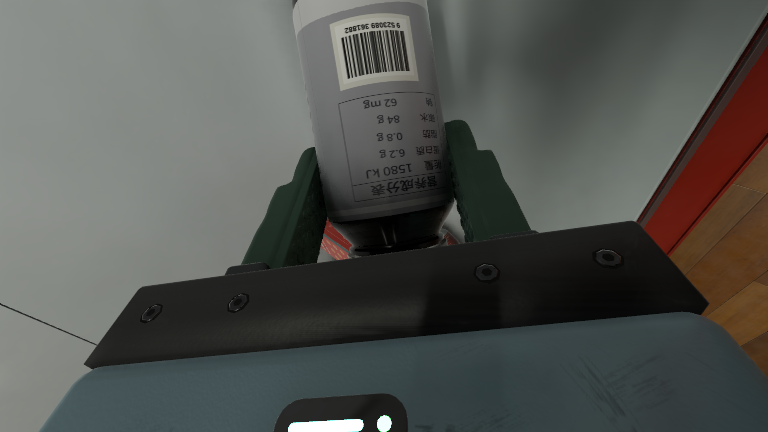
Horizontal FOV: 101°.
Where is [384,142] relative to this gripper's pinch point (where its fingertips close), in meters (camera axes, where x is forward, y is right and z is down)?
(-0.040, -0.001, 0.004)

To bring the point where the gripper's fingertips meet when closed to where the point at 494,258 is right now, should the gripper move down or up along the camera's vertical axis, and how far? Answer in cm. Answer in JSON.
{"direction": "down", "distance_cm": 3.7}

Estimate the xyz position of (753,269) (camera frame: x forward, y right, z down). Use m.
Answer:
(1.055, 1.214, 0.176)

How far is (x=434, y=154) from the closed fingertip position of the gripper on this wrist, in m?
0.038

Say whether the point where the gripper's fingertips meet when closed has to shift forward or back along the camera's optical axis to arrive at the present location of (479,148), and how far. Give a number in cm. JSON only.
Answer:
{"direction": "forward", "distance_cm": 9.7}

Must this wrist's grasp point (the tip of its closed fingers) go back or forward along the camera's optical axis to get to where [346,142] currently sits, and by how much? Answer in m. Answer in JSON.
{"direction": "back", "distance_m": 0.037}

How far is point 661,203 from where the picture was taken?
0.601 feet

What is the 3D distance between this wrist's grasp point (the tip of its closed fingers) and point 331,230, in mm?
225

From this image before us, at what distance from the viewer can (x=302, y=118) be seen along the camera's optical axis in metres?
0.343

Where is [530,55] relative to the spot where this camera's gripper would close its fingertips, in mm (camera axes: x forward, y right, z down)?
(26, 80, -59)

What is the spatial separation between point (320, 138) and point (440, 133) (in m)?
0.045

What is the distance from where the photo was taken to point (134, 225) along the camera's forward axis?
273 millimetres

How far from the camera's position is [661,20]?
0.429 ft

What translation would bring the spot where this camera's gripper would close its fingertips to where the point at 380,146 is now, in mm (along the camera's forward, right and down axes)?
(-40, -2, 5)

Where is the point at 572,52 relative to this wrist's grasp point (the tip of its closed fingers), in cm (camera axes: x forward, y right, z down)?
(1.1, 9.4, -5.3)

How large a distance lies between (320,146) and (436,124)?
4.4 centimetres

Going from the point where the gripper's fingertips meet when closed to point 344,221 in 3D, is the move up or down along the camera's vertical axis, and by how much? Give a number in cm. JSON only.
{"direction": "down", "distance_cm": 3.1}

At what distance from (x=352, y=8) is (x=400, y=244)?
0.083 m

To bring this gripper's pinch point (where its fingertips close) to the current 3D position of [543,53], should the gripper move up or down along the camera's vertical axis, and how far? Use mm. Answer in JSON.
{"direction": "up", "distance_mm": 57}

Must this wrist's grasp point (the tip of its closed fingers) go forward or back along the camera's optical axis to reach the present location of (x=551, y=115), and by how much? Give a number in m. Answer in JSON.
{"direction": "forward", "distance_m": 0.040}
